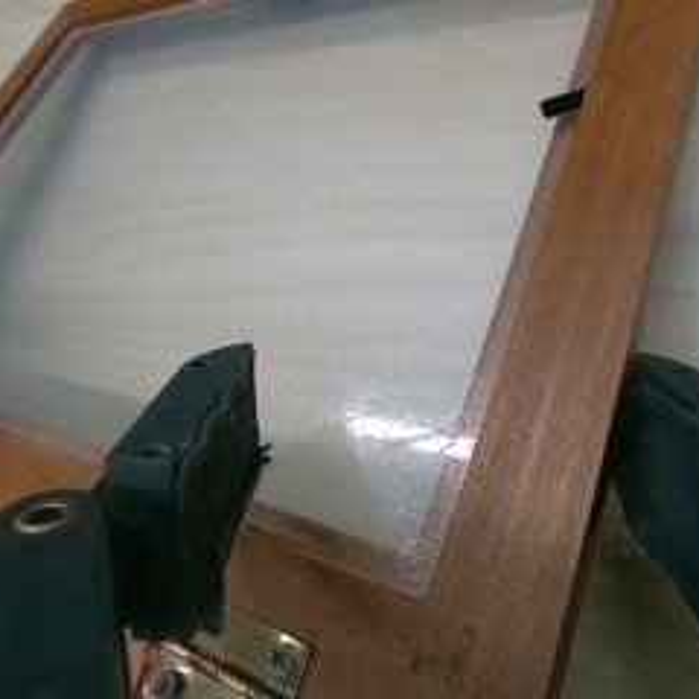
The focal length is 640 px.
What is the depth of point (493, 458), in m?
0.079
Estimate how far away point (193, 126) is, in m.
0.224
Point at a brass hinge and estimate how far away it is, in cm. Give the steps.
Location: (246, 662)
Edges: (152, 653), (310, 653)
Apparent size = 310 − 152 = 158 px
True size ≈ 2.0 cm
Depth = focal length × true size ÷ apparent size = 640 × 2.0 ÷ 158 = 8.1 cm
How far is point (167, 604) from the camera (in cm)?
6.6
